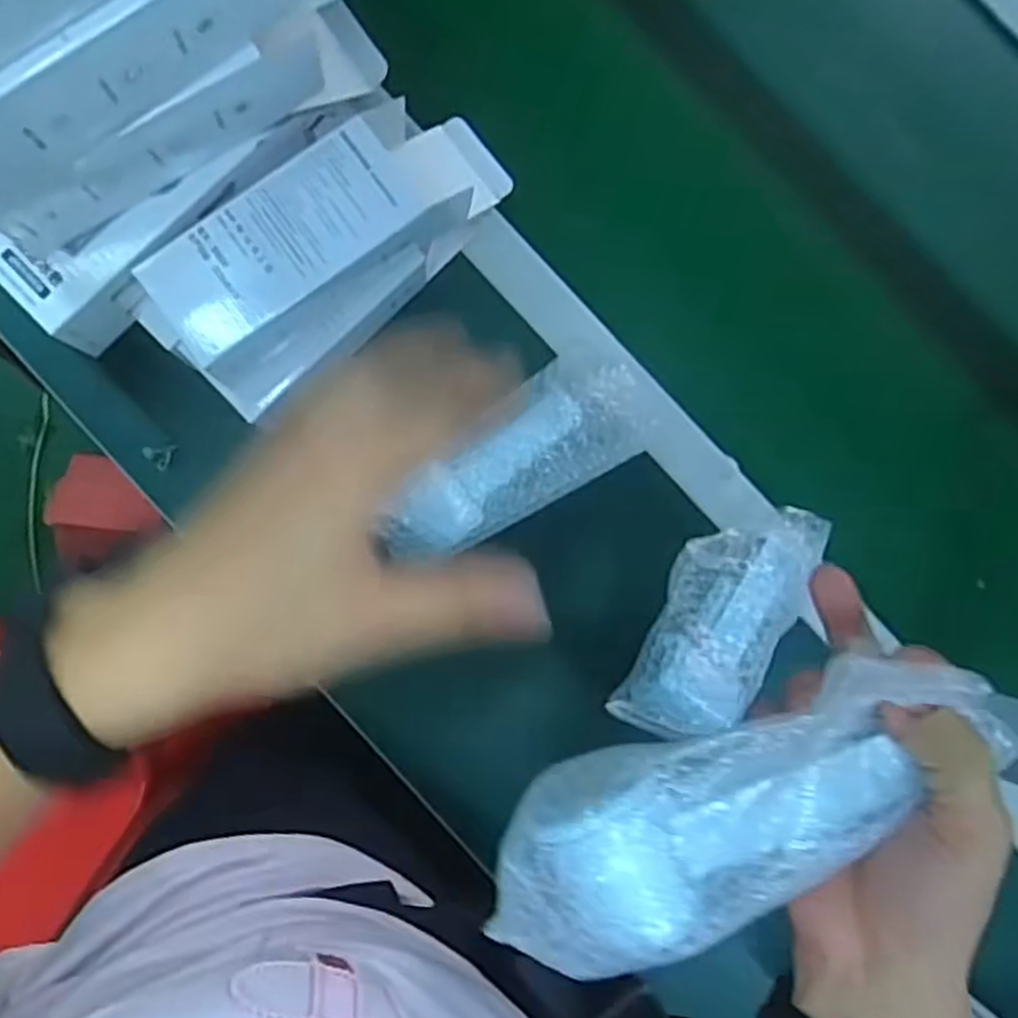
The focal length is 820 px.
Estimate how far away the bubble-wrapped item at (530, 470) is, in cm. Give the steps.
Opposite edges: (379, 532), (636, 383)
Actual size ~ 20.3 cm
Size in the image = sqrt((636 - 379)**2 + (532 - 383)**2) = 297 px
Depth = focal length * actual size / size in the image = 820 * 20.3 / 297 = 56.0 cm
